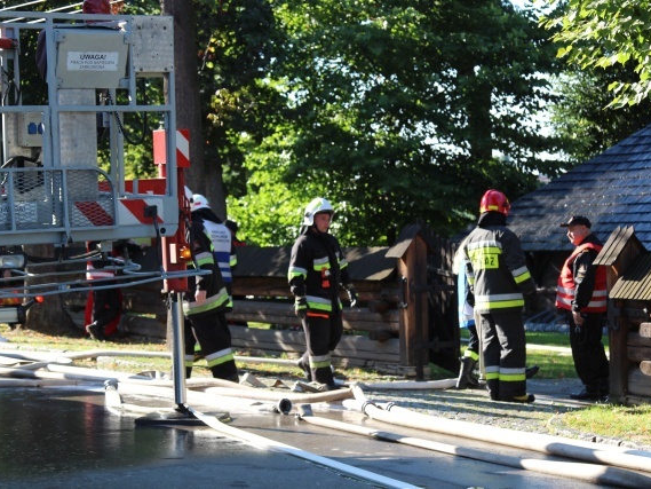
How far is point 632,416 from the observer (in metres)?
10.3

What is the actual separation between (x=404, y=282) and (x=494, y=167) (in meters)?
15.8

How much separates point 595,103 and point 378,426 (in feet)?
75.3

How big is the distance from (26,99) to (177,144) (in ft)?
23.9

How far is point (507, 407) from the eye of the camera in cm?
1125

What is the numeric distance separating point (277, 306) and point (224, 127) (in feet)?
35.8

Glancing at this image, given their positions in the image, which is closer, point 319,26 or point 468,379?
point 468,379

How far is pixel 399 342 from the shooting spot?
1373 cm

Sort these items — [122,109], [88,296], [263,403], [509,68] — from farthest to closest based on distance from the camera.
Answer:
[509,68] > [88,296] > [263,403] > [122,109]

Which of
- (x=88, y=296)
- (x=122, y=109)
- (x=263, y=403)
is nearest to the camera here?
(x=122, y=109)

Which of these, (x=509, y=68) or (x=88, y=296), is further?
(x=509, y=68)

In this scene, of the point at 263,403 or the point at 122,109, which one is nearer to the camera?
the point at 122,109

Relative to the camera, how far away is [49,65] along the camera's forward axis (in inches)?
356

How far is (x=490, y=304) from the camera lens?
11676mm

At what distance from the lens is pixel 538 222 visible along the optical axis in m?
25.0

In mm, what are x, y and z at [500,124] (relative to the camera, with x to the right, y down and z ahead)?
(3969, -2724, 29125)

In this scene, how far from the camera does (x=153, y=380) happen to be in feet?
40.1

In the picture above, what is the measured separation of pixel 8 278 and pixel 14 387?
435 cm

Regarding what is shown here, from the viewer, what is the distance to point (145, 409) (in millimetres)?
10926

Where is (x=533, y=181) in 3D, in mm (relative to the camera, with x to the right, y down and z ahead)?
(4790, -1447, 29553)

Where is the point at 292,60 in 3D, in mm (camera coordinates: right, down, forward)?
(-710, -3941, 27449)

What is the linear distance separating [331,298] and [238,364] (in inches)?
98.2

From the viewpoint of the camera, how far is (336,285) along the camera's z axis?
1259 centimetres
